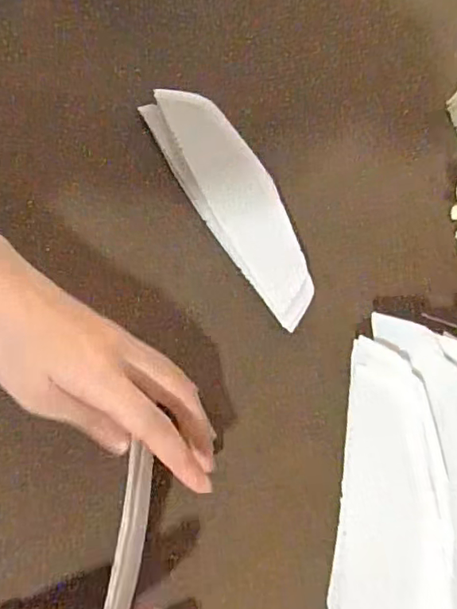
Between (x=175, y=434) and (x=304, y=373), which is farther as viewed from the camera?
(x=304, y=373)

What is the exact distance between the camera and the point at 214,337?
373mm

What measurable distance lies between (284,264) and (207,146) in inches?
4.36

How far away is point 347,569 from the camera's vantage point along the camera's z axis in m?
0.330

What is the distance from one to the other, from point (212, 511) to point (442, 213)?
0.285 meters

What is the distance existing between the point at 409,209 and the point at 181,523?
0.291m

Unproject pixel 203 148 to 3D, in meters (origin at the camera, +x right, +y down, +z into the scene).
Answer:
(-0.019, -0.121, 0.409)

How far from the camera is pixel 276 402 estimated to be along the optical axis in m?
0.367

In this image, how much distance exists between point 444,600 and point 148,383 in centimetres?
18.9

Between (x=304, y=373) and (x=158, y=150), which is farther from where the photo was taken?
(x=158, y=150)

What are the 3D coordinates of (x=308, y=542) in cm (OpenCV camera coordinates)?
(4.6, 13.4, 34.0)

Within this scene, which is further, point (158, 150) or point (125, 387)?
point (158, 150)

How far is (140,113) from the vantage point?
16.37 inches

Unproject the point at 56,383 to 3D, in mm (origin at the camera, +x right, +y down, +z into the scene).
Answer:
(-90, 39, 292)

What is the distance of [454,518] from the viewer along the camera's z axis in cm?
32.0

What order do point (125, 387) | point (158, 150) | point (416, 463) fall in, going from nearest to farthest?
point (125, 387)
point (416, 463)
point (158, 150)

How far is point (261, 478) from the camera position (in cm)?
35.2

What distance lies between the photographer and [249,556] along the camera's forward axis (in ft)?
1.102

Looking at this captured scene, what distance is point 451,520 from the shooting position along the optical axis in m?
0.320

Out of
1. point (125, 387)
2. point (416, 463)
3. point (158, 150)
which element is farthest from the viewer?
point (158, 150)

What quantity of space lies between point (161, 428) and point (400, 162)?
0.307 m

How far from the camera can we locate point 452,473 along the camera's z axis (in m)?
0.328

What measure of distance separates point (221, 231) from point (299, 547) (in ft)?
0.676
